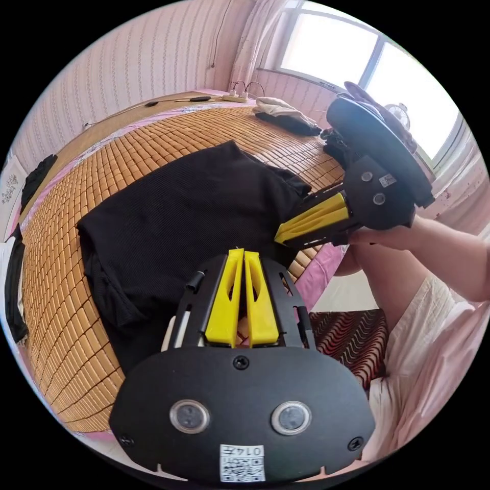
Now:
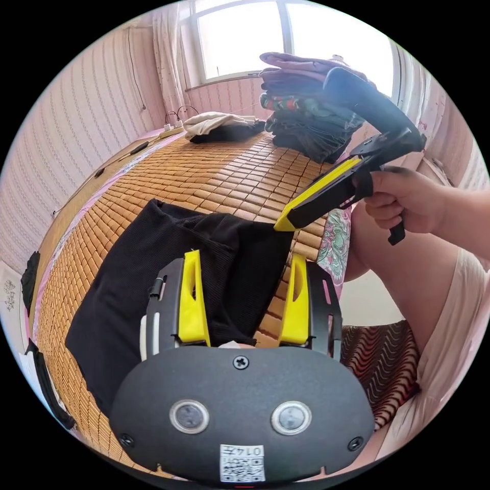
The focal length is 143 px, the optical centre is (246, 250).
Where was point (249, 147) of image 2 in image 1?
[304, 142]
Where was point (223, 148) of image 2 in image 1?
[283, 133]
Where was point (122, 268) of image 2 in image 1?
[194, 172]
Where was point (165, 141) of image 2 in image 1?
[228, 103]
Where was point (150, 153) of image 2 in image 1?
[213, 108]
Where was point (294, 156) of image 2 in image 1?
[335, 165]
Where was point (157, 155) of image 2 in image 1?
[219, 112]
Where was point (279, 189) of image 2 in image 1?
[320, 179]
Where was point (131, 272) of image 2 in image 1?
[205, 178]
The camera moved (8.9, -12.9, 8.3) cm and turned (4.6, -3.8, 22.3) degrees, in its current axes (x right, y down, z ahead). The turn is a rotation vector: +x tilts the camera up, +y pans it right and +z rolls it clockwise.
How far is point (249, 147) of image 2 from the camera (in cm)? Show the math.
In image 1: (304, 142)
Lens distortion: too large to triangulate
Depth by eye ≈ 46.5 cm
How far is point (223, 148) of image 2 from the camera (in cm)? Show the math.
In image 1: (283, 133)
Lens distortion: too large to triangulate
Depth by eye ≈ 48.8 cm
